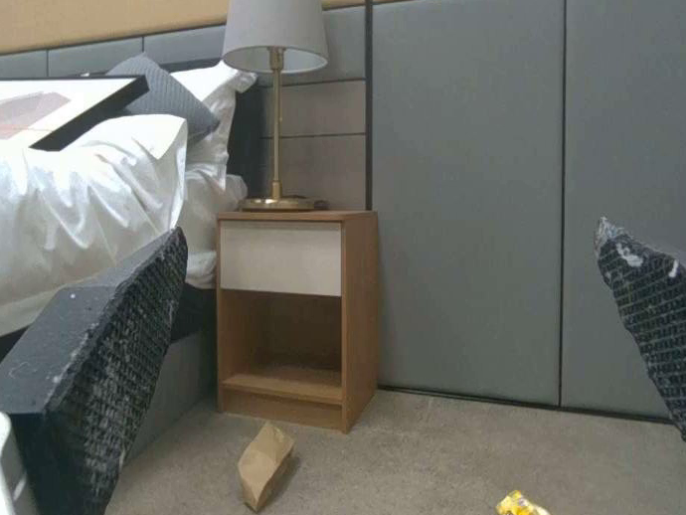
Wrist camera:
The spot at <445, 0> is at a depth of 53 inches.
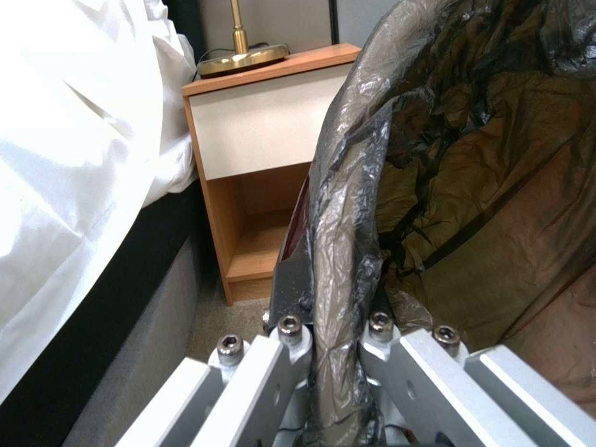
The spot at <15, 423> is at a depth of 12 inches.
